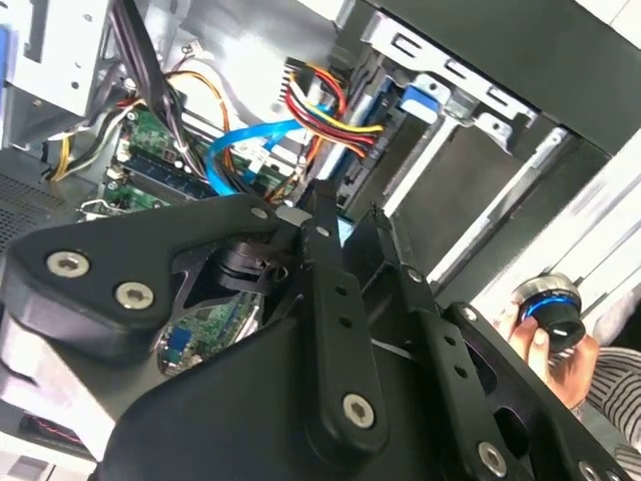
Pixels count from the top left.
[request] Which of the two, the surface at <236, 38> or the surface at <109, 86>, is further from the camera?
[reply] The surface at <236, 38>.
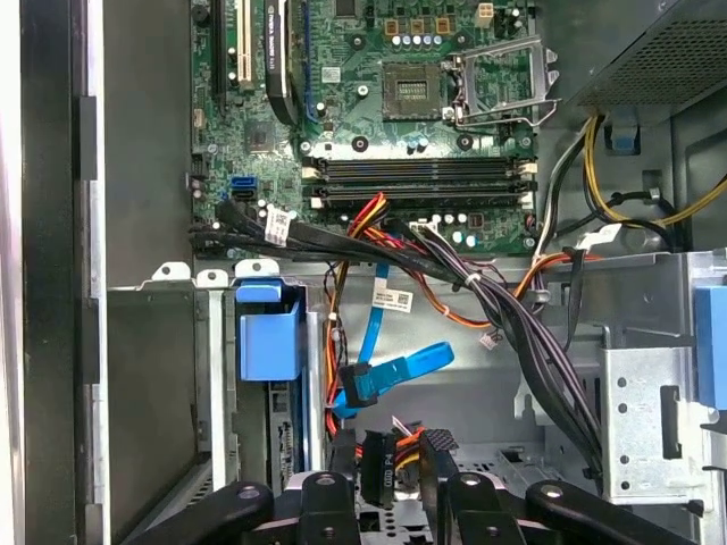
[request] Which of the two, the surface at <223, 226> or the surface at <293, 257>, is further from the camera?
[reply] The surface at <223, 226>.
